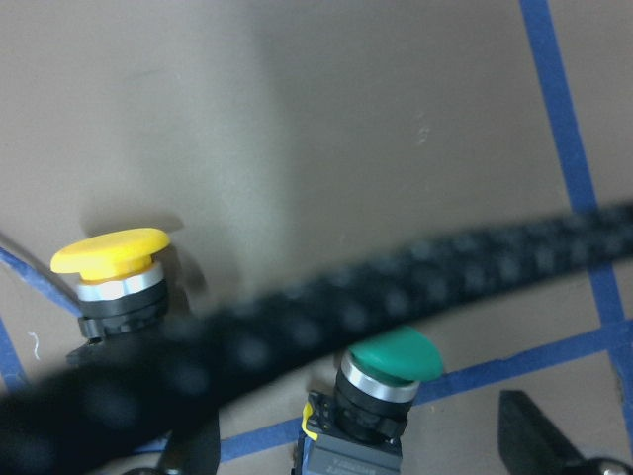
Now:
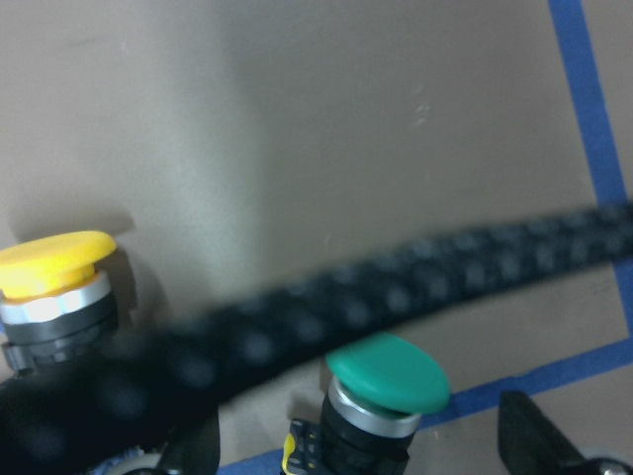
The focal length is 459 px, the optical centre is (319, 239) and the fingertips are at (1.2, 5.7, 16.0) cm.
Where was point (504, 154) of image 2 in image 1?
[493, 169]
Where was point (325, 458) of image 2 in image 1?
[338, 421]
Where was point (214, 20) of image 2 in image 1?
[253, 56]
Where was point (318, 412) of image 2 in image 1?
[332, 384]
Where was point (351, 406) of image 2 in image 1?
[361, 375]
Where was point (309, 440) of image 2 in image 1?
[324, 408]
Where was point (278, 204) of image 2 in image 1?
[301, 209]
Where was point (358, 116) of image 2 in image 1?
[370, 136]
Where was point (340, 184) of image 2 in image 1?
[354, 193]
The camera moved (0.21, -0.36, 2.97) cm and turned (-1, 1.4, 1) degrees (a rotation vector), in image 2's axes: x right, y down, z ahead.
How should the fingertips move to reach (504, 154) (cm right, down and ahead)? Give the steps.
Same point in image 1: (493, 169)
Lens distortion: small
Without the rotation = (493, 169) rotated by (1, -1.4, -1) degrees = (479, 159)
Disparity in x = 479 - 504 = -25 px
Pixels from centre = 479 - 319 = 160 px
Depth = (focal length * move right - pixels from centre * move ahead) / disparity = (459 * 0.21 - 160 * 2.97) / (-25) = (96.39 - 475.2) / (-25) = -378.81 / (-25) = 15.2 cm
Right of the camera = (x - centre x) * depth / focal length = (504 - 319) * 15.2 / 459 = 6.1 cm
Down from the camera = (y - centre y) * depth / focal length = (154 - 239) * 15.2 / 459 = -2.8 cm
Offset = (right, down, depth) - fingertips = (6.1, -2.8, 15.2) - (1.2, 5.7, 16.0) = (4.9, -8.5, -0.8) cm
If I closed now, would that point be between the fingertips? no
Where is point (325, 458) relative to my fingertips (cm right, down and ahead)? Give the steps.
Same point in image 1: (338, 421)
Lens distortion: small
Without the rotation = (338, 421) rotated by (1, -1.4, -1) degrees = (330, 411)
Disparity in y = 411 - 458 = -47 px
Pixels from centre = 411 - 239 = 172 px
Depth = (focal length * move down - pixels from centre * move ahead) / disparity = (459 * (-0.36) - 172 * 2.97) / (-47) = (-165.24 - 510.84) / (-47) = -676.08 / (-47) = 14.4 cm
Right of the camera = (x - centre x) * depth / focal length = (325 - 319) * 14.4 / 459 = 0.2 cm
Down from the camera = (y - centre y) * depth / focal length = (458 - 239) * 14.4 / 459 = 6.9 cm
Offset = (right, down, depth) - fingertips = (0.2, 6.9, 14.4) - (1.2, 5.7, 16.0) = (-1.0, 1.2, -1.6) cm
If I closed now, would that point be between the fingertips? yes
